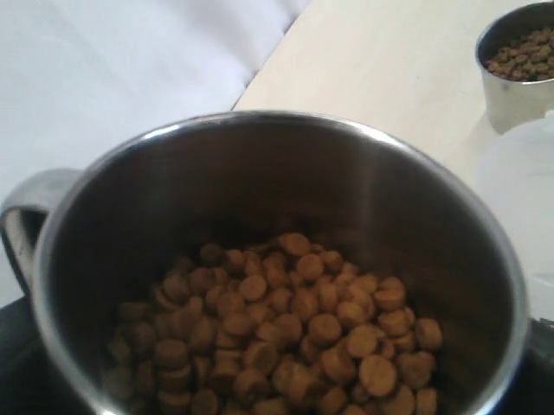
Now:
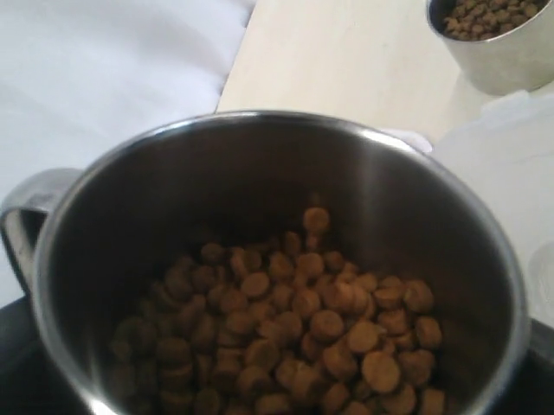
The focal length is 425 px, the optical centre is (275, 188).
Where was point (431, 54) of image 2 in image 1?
[459, 93]
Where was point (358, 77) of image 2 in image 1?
[387, 99]
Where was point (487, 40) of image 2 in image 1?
[523, 82]
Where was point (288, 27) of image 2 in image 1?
[327, 42]
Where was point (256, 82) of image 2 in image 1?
[285, 83]
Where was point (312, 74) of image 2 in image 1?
[342, 87]
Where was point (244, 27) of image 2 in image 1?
[283, 32]
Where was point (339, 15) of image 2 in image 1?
[379, 42]
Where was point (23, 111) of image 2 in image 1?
[69, 43]
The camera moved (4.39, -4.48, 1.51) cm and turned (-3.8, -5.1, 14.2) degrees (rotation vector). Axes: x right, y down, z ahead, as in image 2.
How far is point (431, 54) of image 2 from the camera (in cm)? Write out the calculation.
Match in image 1: (459, 93)
Lens distortion: small
Corrected for the turn = (459, 93) rotated by (3.8, 5.1, -14.2) degrees = (475, 8)
Disparity in y = 8 - 54 = -46 px
Pixels from centre = 8 - 188 = -180 px
Depth = (focal length * move down - pixels from centre * move ahead) / disparity = (425 * (-4.48) - (-180) * 1.51) / (-46) = (-1904 - (-271.8)) / (-46) = -1632.2 / (-46) = 35.5 cm
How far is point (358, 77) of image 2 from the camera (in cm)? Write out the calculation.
Match in image 1: (387, 99)
Lens distortion: small
Corrected for the turn = (387, 99) rotated by (3.8, 5.1, -14.2) degrees = (400, 36)
Disparity in x = 400 - 358 = 42 px
Pixels from centre = 400 - 275 = 125 px
Depth = (focal length * move right - pixels from centre * move ahead) / disparity = (425 * 4.39 - 125 * 1.51) / 42 = (1865.75 - 188.75) / 42 = 1677 / 42 = 39.9 cm
